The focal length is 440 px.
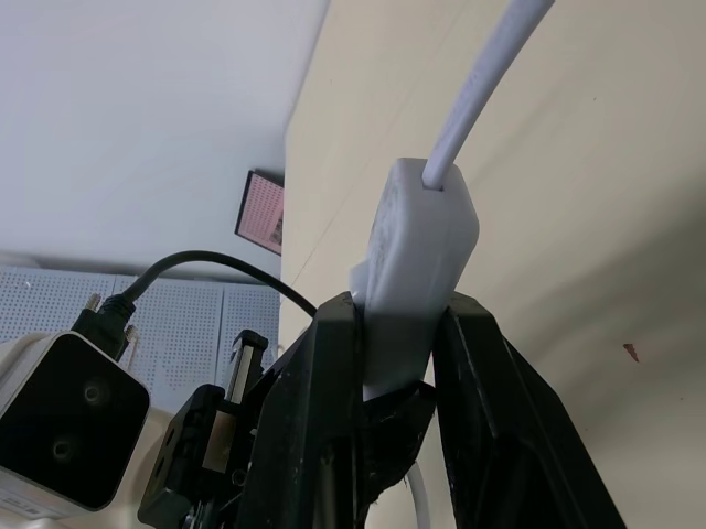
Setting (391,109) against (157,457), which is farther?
(391,109)

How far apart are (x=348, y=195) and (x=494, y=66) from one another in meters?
0.378

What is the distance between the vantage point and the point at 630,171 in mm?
145

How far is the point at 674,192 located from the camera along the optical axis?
0.130 metres

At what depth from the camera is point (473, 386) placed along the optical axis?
0.066 metres

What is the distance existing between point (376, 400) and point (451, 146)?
53mm

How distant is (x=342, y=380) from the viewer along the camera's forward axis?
0.065m

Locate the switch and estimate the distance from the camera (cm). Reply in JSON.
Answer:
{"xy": [426, 249], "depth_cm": 7.1}

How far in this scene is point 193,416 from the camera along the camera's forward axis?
0.509 ft

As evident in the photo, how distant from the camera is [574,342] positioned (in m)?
0.157

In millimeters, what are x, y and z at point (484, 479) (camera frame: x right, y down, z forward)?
(20, 32, 64)

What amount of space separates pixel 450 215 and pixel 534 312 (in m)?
0.127

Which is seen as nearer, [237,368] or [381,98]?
[237,368]

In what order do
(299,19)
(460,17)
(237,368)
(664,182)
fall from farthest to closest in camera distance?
(299,19) > (460,17) > (237,368) > (664,182)

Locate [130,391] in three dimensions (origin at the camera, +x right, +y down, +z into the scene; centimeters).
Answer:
(-7.6, 4.5, 15.1)

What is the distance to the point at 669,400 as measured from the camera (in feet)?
0.407

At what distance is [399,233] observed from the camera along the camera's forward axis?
7.0cm

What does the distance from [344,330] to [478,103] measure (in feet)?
0.133
